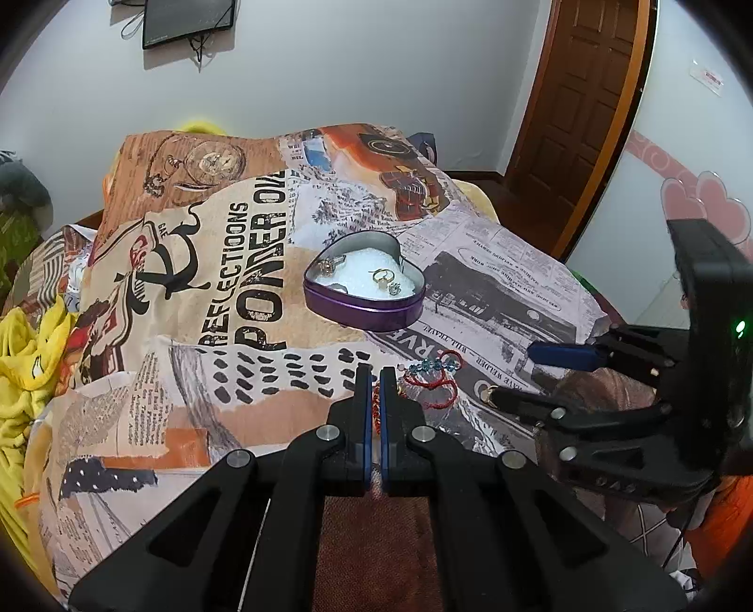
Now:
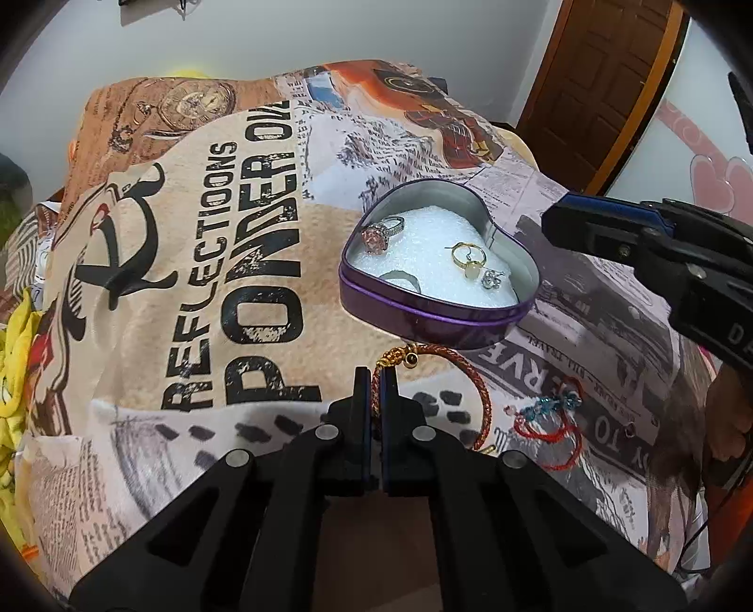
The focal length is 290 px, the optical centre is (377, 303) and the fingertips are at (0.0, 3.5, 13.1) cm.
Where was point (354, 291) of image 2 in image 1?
[311, 294]
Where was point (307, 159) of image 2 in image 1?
[293, 217]
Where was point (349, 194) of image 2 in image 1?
[317, 241]
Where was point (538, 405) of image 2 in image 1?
[421, 364]
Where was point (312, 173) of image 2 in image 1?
[295, 227]
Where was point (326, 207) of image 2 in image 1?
[302, 249]
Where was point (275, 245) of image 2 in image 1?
[269, 268]
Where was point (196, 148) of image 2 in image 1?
[220, 206]
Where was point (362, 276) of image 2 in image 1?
[316, 285]
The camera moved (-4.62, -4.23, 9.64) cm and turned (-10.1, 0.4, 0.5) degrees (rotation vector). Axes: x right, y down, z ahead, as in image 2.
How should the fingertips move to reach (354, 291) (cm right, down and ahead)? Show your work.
Same point in image 1: (311, 294)
Lens distortion: small
Corrected for the turn = (311, 294) rotated by (10.1, -0.4, -0.5) degrees = (307, 243)
Disparity in y = 243 - 291 = -48 px
Pixels from centre = 243 - 303 = -60 px
Depth = (focal length * move down - pixels from centre * move ahead) / disparity = (290 * (-4.23) - (-60) * 9.64) / (-48) = (-1226.7 - (-578.4)) / (-48) = -648.3 / (-48) = 13.5 cm
Right of the camera = (x - centre x) * depth / focal length = (354 - 377) * 13.5 / 290 = -1.1 cm
Down from the camera = (y - centre y) * depth / focal length = (291 - 303) * 13.5 / 290 = -0.6 cm
From the fingertips = (right, down, depth) - fingertips = (-1.1, -0.6, 13.5) - (0.0, 3.5, 13.1) = (-1.1, -4.1, 0.4) cm
Between the fingers? no
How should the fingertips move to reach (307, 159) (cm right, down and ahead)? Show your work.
Same point in image 1: (293, 217)
Lens distortion: noticeable, but triangulation still works here
Corrected for the turn = (293, 217) rotated by (10.1, -0.4, -0.5) degrees = (284, 158)
Disparity in x = 284 - 307 = -23 px
Pixels from centre = 284 - 377 = -93 px
Depth = (focal length * move right - pixels from centre * move ahead) / disparity = (290 * (-4.62) - (-93) * 9.64) / (-23) = (-1339.8 - (-896.52)) / (-23) = -443.28 / (-23) = 19.3 cm
Right of the camera ≈ -5.3 cm
Down from the camera ≈ -10.8 cm
From the fingertips = (right, down, depth) - fingertips = (-5.3, -10.8, 19.3) - (0.0, 3.5, 13.1) = (-5.3, -14.3, 6.2) cm
Between the fingers? no
